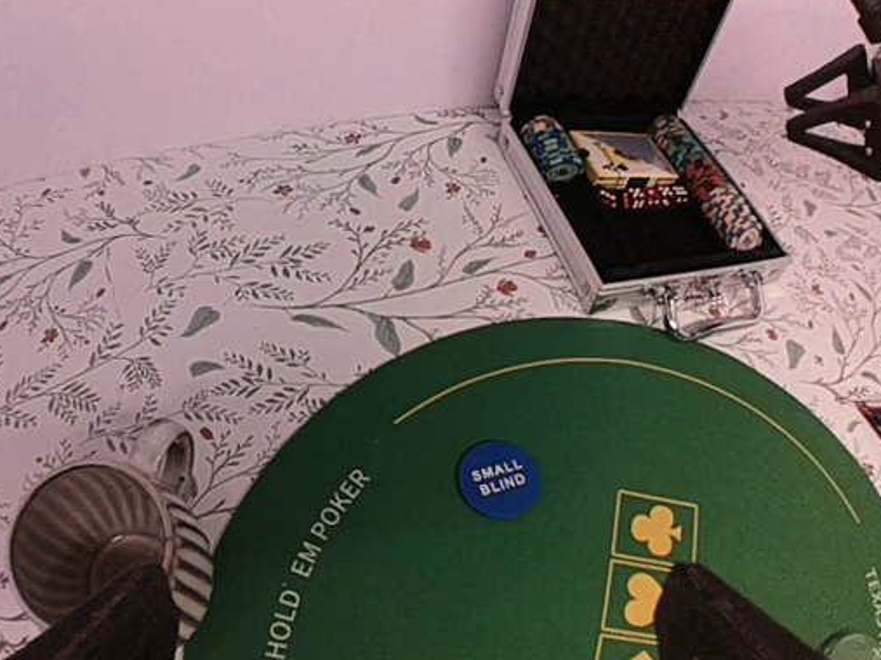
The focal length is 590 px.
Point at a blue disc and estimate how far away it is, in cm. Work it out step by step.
Location: (499, 476)
Opposite edges: (459, 480), (541, 480)
Apparent span = 541 - 459 = 82 px
True span ~ 4.9 cm
Depth = focal length * true span / apparent span = 590 * 4.9 / 82 = 35.3 cm
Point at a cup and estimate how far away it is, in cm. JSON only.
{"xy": [98, 520], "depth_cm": 26.5}
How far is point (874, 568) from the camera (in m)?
0.297
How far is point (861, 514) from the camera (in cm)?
32.3
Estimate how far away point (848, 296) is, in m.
0.462
